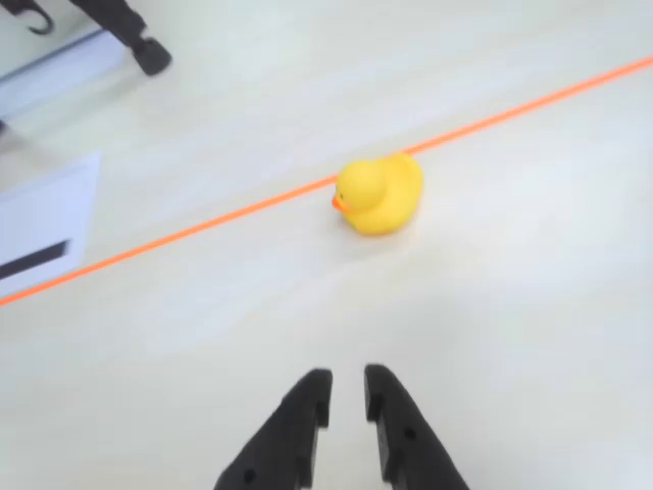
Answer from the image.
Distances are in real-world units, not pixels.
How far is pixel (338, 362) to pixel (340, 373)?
7 millimeters or so.
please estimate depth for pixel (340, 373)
Depth: 216 millimeters.
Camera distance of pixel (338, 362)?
220 millimeters, roughly.
